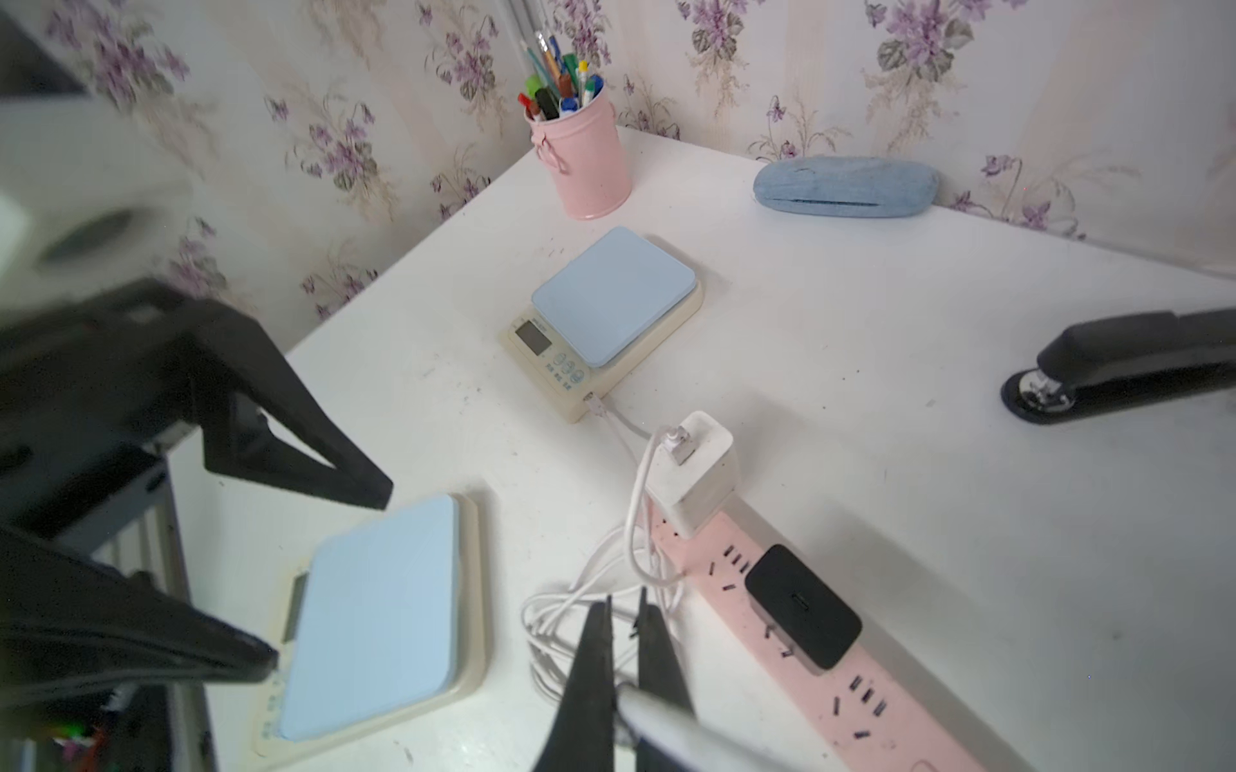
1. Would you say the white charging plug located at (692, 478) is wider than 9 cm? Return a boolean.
False
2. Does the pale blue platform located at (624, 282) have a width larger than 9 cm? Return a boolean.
True
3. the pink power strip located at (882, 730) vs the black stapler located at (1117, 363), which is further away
The black stapler
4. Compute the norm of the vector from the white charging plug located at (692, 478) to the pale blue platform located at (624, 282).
22.3 cm
